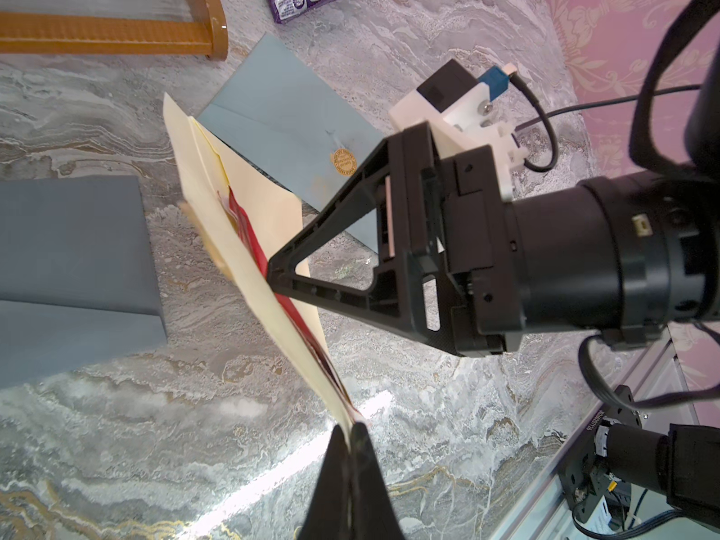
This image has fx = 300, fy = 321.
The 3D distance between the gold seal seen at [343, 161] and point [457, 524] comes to 343 mm.
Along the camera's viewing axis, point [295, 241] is 134 mm out.
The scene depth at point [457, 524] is 298 mm.
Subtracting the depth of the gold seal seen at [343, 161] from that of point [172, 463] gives -90 mm.
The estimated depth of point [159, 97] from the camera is 215 mm.
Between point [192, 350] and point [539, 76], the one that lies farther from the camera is point [539, 76].
